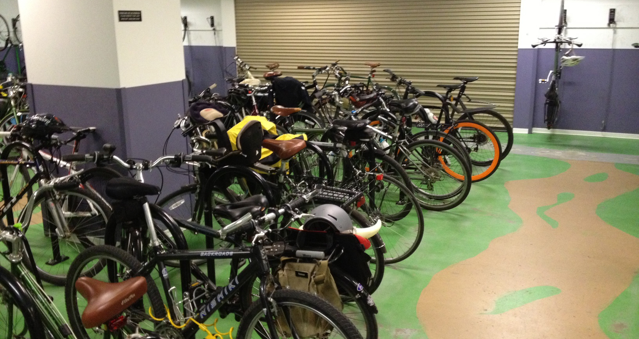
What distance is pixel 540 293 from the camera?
334 cm

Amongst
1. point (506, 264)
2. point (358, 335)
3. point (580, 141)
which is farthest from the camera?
point (580, 141)

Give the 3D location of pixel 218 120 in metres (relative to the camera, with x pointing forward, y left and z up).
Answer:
(3.45, 0.66, 0.32)

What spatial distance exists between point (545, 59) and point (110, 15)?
6.32 m

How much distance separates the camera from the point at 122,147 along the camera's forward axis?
3.69 meters

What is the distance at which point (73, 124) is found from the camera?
150 inches

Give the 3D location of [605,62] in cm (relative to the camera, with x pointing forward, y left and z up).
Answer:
(743, -401, 149)

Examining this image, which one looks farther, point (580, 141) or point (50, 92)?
point (580, 141)

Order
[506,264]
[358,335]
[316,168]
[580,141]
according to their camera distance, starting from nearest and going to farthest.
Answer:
[358,335]
[506,264]
[316,168]
[580,141]

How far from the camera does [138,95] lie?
3709 mm

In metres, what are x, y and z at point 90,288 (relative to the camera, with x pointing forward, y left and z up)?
(2.04, 0.88, -0.46)

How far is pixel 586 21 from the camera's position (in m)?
7.37

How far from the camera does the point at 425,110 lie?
18.1 ft

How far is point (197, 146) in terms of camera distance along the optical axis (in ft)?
11.9

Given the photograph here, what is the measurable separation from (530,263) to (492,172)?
2064 millimetres

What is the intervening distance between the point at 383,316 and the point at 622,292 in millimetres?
1564

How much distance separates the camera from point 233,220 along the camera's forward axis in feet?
7.38

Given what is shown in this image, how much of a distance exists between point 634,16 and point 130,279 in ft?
24.7

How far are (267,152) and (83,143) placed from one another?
136 centimetres

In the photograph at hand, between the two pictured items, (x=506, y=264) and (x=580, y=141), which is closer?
(x=506, y=264)

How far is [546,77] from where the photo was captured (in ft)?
25.5

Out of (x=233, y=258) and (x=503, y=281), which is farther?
(x=503, y=281)

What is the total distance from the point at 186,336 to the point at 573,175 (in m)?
4.88
